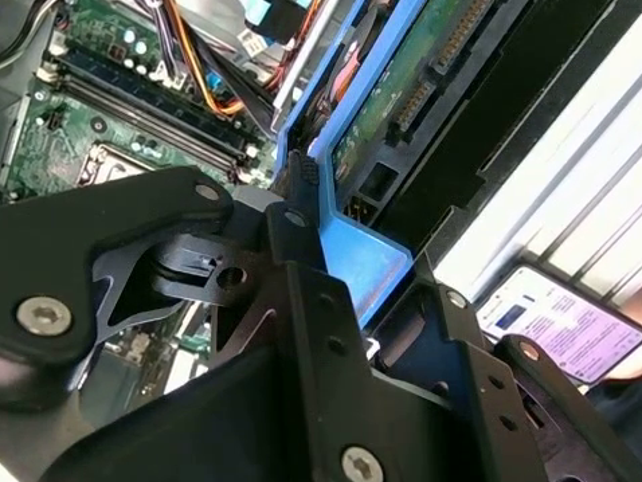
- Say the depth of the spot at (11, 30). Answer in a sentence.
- From the viewpoint of this photo, the spot at (11, 30) is 13.9 in away.
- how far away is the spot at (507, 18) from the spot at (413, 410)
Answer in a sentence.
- As the crow flies, the spot at (413, 410) to the spot at (507, 18) is 3.6 in.
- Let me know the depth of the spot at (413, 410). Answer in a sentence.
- The spot at (413, 410) is at a depth of 3.4 in.
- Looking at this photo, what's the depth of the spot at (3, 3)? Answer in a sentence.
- Along the camera's viewing axis, the spot at (3, 3) is 13.7 in out.
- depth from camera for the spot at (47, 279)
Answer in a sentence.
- By my estimate, the spot at (47, 279) is 2.8 in from the camera.
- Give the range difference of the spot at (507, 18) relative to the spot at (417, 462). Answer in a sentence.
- Behind the spot at (417, 462), at a greater camera distance, sits the spot at (507, 18), by 1.8 in.
